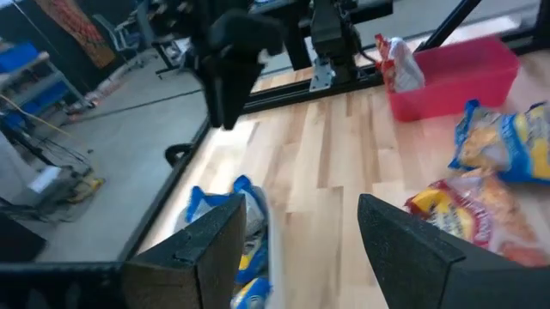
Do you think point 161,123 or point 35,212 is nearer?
point 35,212

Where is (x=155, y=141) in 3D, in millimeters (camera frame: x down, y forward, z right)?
(-167, 2902, -1280)

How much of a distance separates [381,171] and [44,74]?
5.482m

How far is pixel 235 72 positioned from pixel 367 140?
299mm

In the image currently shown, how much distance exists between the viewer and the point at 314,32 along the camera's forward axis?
0.544m

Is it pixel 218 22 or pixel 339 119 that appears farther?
pixel 339 119

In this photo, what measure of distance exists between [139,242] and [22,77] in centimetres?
500.0

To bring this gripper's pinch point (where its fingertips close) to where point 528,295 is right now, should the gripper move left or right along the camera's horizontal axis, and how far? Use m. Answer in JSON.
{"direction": "right", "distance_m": 0.028}

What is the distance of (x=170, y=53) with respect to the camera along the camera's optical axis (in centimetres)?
441.6

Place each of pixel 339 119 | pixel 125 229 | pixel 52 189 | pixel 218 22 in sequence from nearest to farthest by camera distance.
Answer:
pixel 218 22
pixel 339 119
pixel 125 229
pixel 52 189

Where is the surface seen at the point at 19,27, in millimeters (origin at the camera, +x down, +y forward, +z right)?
(-1929, 4090, -3821)

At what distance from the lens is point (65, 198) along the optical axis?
8.628 ft

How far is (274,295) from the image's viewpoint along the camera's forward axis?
0.294 meters

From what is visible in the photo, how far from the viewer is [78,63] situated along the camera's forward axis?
4769 mm

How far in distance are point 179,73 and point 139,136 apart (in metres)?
1.629

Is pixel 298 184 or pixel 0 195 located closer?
pixel 298 184

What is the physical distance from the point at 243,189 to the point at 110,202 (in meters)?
2.424

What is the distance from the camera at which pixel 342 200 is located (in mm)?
416

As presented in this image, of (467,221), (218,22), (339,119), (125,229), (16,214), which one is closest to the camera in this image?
(218,22)

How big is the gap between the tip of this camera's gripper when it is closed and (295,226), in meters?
0.314

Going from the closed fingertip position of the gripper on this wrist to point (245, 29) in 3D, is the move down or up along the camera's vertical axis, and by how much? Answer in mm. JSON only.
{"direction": "up", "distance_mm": 123}

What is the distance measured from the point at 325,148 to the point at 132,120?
365.0 centimetres

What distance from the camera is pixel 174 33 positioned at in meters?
0.263

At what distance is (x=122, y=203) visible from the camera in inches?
88.58

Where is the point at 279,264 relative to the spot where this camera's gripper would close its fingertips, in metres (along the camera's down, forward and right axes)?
(0.113, 0.230, -0.007)

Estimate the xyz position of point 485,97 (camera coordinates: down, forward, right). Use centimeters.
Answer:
(-9.4, 43.2, 32.7)

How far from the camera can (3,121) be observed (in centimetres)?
256.8
